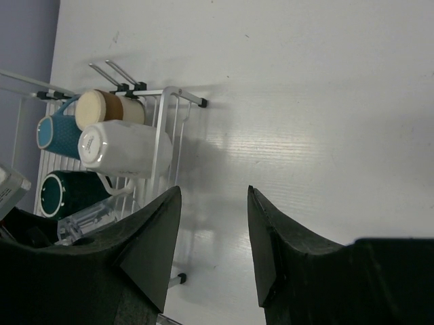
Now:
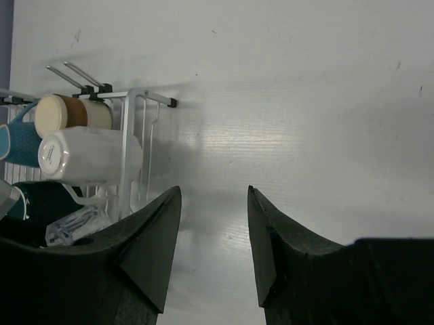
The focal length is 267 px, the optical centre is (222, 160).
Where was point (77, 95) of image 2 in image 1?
[114, 92]
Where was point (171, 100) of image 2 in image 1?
[202, 100]
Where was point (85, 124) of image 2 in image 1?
[121, 119]
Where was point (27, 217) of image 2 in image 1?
[62, 204]
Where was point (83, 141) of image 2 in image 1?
[120, 134]
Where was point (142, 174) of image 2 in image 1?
[170, 170]
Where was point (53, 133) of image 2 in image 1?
[93, 125]
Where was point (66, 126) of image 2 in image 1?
[104, 119]
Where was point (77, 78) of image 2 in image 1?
[115, 76]
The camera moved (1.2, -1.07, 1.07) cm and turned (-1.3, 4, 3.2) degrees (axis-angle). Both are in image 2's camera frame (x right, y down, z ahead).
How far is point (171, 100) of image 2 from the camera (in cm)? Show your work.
Same point in image 1: (202, 100)
Lens distortion: small
Corrected for the turn = (202, 100) rotated by (1.3, -4, -3.2) degrees = (179, 95)
Shift in x = 179 - 171 = 8 px, too small to triangulate
Estimated depth ≈ 42.2 cm
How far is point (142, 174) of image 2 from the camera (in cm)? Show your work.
Same point in image 1: (170, 170)
Lens distortion: small
Corrected for the turn = (170, 170) rotated by (1.3, -4, -3.2) degrees = (151, 168)
Shift in x = 151 - 142 = 9 px, too small to triangulate
Estimated depth ≈ 45.8 cm
